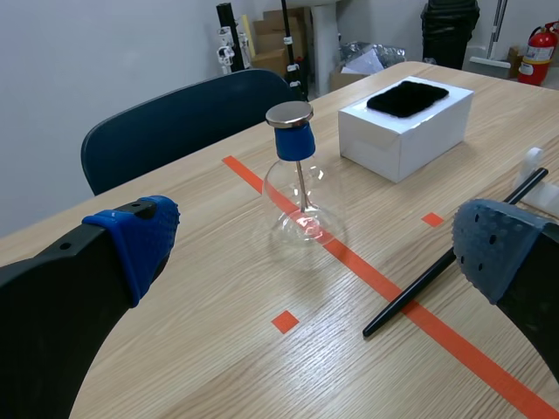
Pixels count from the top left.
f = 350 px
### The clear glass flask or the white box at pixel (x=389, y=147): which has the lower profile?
the white box

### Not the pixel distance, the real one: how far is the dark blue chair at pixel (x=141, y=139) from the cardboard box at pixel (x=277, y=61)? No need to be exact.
1781mm

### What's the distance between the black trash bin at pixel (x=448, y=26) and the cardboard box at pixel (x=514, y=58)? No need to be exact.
490mm

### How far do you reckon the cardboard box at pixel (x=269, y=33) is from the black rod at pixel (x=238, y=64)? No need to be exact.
575mm

